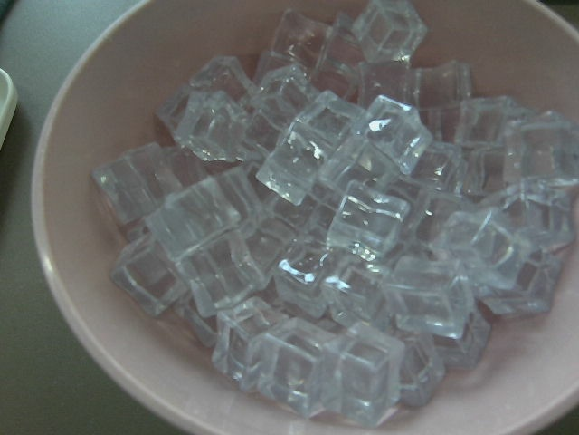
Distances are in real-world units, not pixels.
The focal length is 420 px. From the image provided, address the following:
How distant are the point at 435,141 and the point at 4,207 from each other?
24.0 centimetres

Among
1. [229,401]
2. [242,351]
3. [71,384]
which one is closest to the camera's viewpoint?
[229,401]

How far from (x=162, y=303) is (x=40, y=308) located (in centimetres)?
9.9

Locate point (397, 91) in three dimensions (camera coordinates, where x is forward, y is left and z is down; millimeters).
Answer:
(192, -49, -59)

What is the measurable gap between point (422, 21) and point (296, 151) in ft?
0.280

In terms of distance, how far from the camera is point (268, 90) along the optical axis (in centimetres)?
19.3

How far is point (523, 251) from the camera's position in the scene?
0.149m

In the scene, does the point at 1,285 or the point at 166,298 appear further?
the point at 1,285

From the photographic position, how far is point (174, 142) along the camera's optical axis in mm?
192

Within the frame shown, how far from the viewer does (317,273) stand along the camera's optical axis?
17.0cm

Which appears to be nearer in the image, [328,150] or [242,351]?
[242,351]

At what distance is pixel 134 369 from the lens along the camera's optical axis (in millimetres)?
112

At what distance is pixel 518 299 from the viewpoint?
156 mm

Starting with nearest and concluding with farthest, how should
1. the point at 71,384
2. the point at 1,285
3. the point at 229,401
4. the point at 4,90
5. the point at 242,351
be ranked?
the point at 229,401 < the point at 242,351 < the point at 71,384 < the point at 1,285 < the point at 4,90

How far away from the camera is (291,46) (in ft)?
0.655

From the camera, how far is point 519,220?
0.154 m

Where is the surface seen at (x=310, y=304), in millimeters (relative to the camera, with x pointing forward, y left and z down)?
(169, -8, 34)

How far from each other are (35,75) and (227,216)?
0.223 metres

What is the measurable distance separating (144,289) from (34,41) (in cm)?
25.3

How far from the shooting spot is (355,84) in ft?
0.655

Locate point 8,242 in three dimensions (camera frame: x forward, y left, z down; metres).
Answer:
(0.235, 0.158, 0.013)

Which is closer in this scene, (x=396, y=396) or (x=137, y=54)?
(x=396, y=396)
